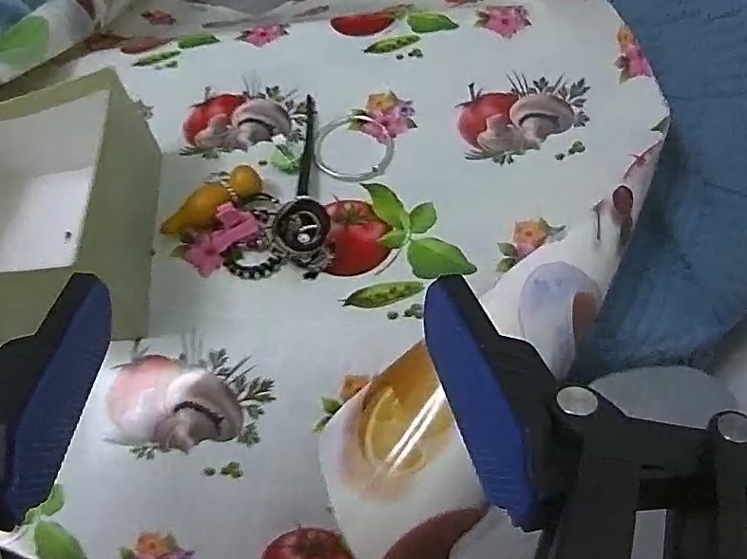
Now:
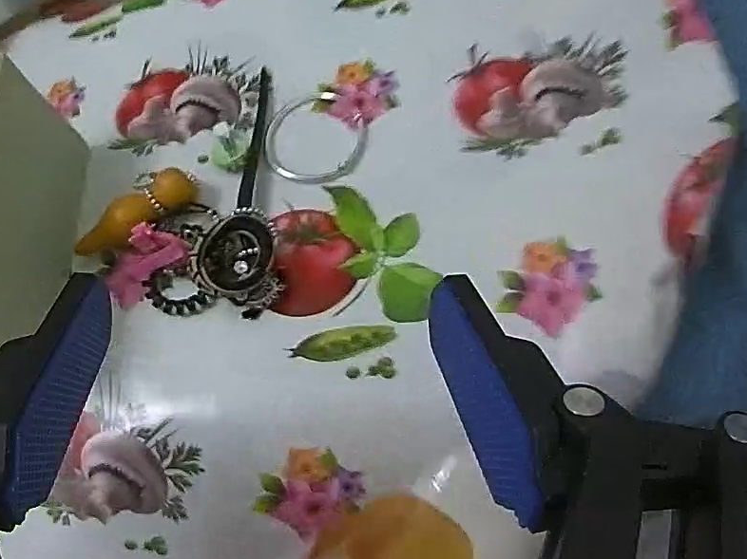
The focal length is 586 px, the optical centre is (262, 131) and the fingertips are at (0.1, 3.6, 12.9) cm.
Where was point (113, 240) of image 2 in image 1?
[193, 222]
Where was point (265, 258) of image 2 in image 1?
[323, 231]
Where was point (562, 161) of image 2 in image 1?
[541, 166]
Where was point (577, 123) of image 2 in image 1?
[552, 138]
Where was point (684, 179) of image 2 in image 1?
[631, 172]
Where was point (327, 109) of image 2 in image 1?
[361, 128]
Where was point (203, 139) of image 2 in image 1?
[263, 148]
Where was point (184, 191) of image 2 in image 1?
[254, 184]
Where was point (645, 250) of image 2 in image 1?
[603, 224]
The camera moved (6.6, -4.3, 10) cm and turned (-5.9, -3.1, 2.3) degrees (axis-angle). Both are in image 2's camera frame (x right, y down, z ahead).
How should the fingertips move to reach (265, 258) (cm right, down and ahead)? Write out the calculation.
Match in image 1: (323, 231)
Lens distortion: small
With the camera's turn undone = (323, 231) rotated by (5.9, 3.1, -2.3) degrees = (357, 167)
Disparity in x = 357 − 265 = 92 px
Pixels from centre = 357 − 262 = 95 px
Depth = (focal length × move right − pixels from centre × move ahead) / disparity = (586 × 6.6 − 95 × 10) / 92 = (3867.6 − 950) / 92 = 2917.6 / 92 = 31.7 cm
Right of the camera = (x − centre x) × depth / focal length = (265 − 262) × 31.7 / 586 = 0.2 cm
Down from the camera = (y − centre y) × depth / focal length = (258 − 131) × 31.7 / 586 = 6.9 cm
From the fingertips = (right, down, depth) − fingertips = (0.2, 6.9, 31.7) − (0.1, 3.6, 12.9) = (0.1, 3.3, 18.8) cm
Between the fingers? no
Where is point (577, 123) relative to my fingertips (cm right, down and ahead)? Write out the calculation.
Match in image 1: (552, 138)
Lens distortion: noticeable, but triangulation still works here
With the camera's turn undone = (552, 138) rotated by (5.9, 3.1, -2.3) degrees = (593, 64)
Disparity in y = 64 − 123 = -59 px
Pixels from centre = 64 − 131 = -67 px
Depth = (focal length × move down − pixels from centre × move ahead) / disparity = (586 × (-4.3) − (-67) × 10) / (-59) = (-2519.8 − (-670)) / (-59) = -1849.8 / (-59) = 31.4 cm
Right of the camera ≈ 18.8 cm
Down from the camera ≈ -0.5 cm
From the fingertips = (right, down, depth) − fingertips = (18.8, -0.5, 31.4) − (0.1, 3.6, 12.9) = (18.7, -4.1, 18.5) cm
Between the fingers? no
